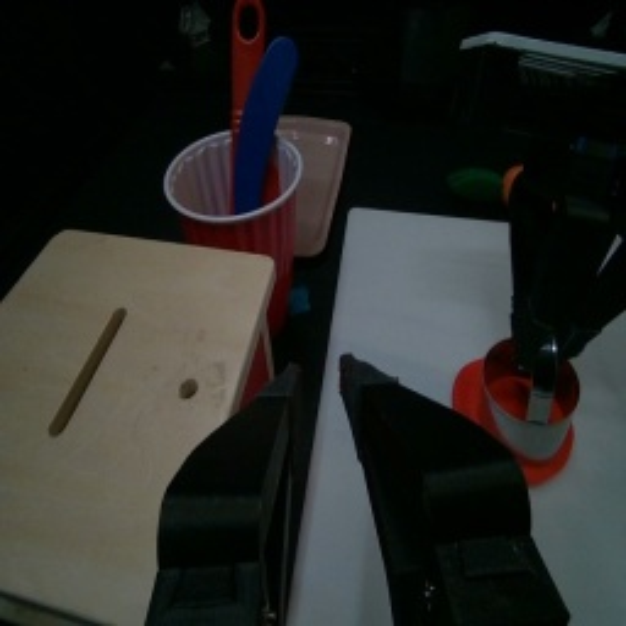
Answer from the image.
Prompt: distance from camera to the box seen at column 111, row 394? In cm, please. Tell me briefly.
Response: 17.2 centimetres from the camera.

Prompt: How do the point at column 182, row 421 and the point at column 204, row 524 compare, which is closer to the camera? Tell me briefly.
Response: the point at column 204, row 524

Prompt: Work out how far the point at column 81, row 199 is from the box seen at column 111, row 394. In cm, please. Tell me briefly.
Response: Roughly 35.9 centimetres.

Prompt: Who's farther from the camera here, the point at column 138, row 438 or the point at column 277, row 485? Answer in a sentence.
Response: The point at column 138, row 438 is further away.

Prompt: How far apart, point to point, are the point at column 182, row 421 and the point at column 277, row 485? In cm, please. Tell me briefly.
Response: About 8.8 centimetres apart.

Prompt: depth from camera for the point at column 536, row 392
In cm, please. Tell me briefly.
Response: Around 20.8 centimetres.

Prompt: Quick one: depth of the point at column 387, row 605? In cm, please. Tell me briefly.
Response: Around 21.0 centimetres.

